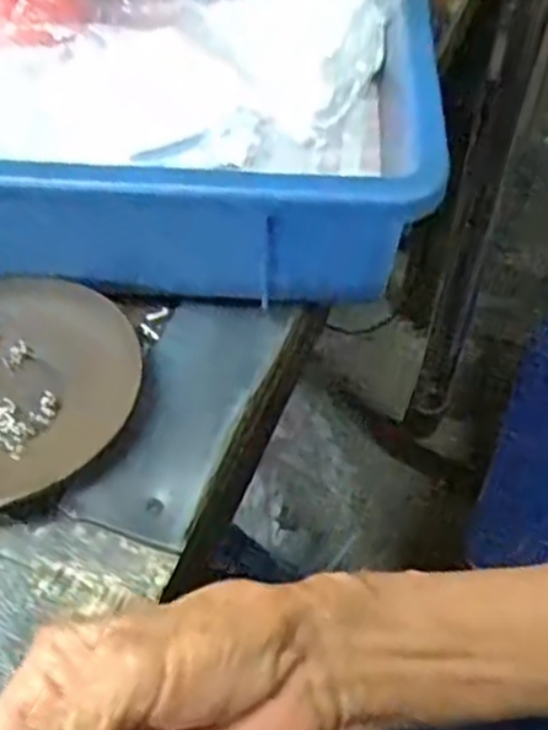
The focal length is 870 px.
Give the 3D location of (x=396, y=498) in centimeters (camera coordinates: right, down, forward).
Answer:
(16.9, 18.6, 119.5)

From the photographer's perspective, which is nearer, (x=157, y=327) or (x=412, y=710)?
(x=412, y=710)

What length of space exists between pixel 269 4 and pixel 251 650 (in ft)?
1.41

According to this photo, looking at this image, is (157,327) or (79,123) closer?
(157,327)

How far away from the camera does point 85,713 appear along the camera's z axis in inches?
8.47

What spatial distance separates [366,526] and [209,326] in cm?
79.8

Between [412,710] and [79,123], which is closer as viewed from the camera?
[412,710]

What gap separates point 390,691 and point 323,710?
2.3 cm

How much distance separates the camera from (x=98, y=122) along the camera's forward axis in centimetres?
47.1

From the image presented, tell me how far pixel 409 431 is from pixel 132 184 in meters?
0.88

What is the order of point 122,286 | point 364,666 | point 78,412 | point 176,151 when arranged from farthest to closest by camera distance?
point 176,151
point 122,286
point 78,412
point 364,666

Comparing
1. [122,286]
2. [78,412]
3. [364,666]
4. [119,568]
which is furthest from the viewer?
[122,286]

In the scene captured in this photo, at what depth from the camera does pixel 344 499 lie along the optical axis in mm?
1146

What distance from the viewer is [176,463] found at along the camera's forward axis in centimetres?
34.2

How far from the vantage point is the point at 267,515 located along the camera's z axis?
108.5 cm

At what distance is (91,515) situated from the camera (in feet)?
1.08

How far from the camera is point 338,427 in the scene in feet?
4.01

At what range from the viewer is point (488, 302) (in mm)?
1153

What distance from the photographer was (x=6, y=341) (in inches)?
14.90

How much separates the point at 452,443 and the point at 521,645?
36.37 inches

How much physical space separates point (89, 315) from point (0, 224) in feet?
0.17

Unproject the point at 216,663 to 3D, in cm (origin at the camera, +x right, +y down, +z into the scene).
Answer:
(-1.5, 7.9, 22.4)

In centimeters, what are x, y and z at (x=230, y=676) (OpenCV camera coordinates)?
(-1.2, 8.3, 22.5)
